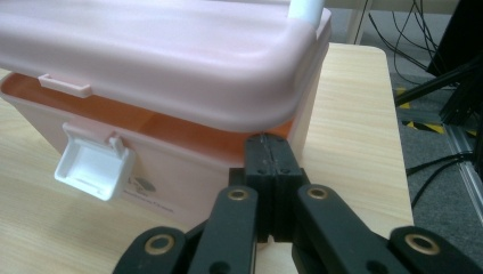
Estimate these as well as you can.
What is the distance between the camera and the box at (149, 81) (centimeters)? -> Somewhere near 9.5 centimeters.
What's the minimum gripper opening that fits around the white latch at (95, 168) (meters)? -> Around 0.044 meters across.
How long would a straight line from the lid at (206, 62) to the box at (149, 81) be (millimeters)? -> Around 27 millimeters.
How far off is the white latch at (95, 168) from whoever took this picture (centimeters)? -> Somewhere near 15.2 centimeters.
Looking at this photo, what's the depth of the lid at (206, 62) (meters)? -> 0.081 meters.
